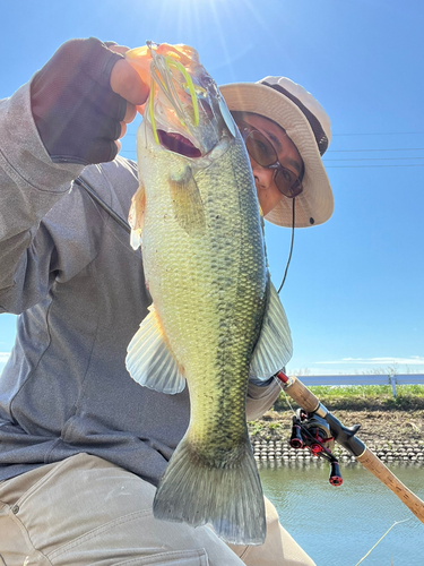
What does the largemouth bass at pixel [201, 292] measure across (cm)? Roughly 10.6 centimeters
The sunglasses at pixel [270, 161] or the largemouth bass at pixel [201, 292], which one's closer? The largemouth bass
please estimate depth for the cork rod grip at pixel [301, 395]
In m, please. Roughly 0.896 meters
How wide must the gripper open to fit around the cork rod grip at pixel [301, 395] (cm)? Roughly 2.6 centimeters
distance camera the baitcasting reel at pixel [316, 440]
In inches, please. Roughly 33.8 inches
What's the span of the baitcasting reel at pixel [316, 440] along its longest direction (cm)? Roughly 12.5 centimeters
